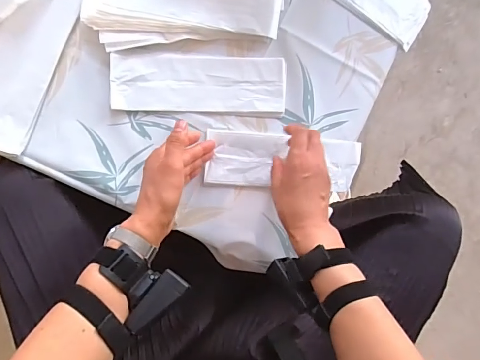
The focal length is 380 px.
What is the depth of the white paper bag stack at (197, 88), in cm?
56.1
